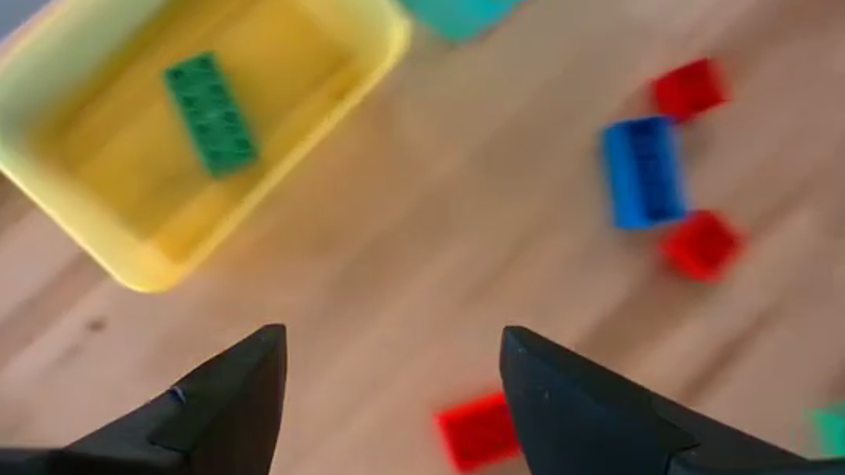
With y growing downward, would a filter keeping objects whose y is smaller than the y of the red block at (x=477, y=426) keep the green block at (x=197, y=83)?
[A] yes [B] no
A
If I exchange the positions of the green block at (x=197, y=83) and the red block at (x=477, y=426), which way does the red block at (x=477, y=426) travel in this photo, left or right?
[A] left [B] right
A
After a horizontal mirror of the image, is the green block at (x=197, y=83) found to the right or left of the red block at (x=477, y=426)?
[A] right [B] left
A
